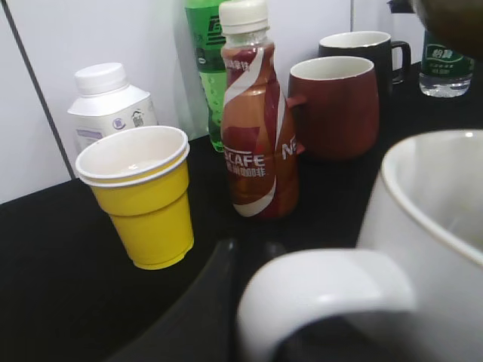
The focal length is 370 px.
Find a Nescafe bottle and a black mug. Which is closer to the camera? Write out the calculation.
Nescafe bottle: at (257, 124), depth: about 25.2 cm
Black mug: at (373, 45), depth: about 41.5 cm
Comparison: 25.2 < 41.5
Closer to the camera: Nescafe bottle
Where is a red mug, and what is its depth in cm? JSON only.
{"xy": [333, 101], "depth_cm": 32.7}
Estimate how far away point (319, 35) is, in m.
0.503
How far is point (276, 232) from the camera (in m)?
0.269
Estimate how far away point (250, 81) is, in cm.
24.7
